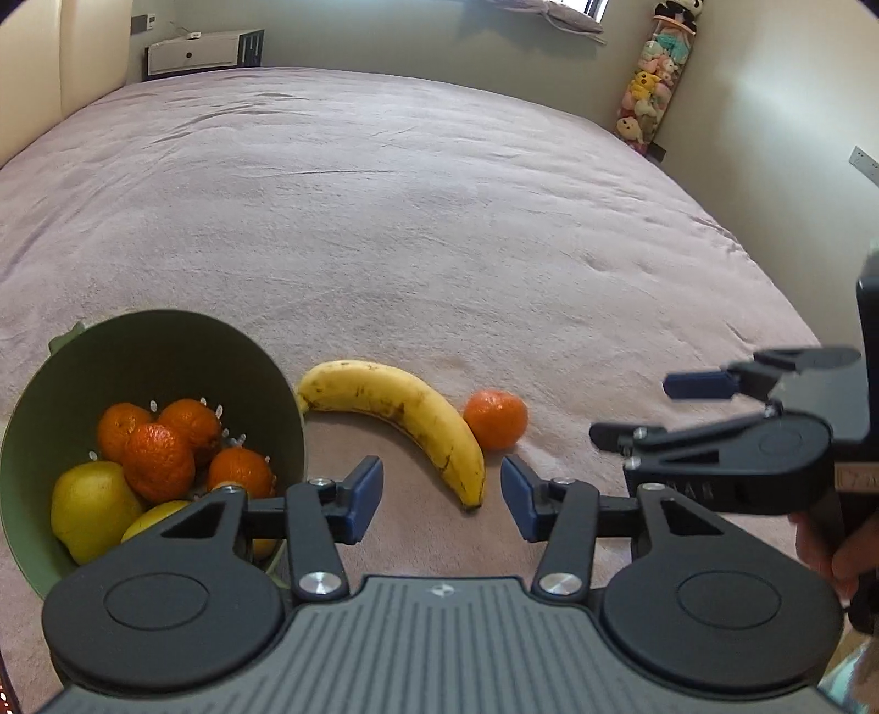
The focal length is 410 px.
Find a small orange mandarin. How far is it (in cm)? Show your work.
Location: (495, 418)
Edge pixels: (481, 390), (514, 445)
Size in pixels = sqrt((514 - 481)**2 + (445 - 390)**2) = 64 px
Actual size ~ 4.7 cm
Depth = focal length * actual size / size in pixels = 410 * 4.7 / 64 = 30.1 cm
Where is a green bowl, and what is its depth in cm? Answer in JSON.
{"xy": [164, 341], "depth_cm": 22.4}
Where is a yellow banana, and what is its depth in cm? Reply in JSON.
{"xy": [406, 412], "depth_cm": 28.1}
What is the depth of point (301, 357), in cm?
31.7
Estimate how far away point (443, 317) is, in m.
0.383
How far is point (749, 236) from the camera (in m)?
1.453
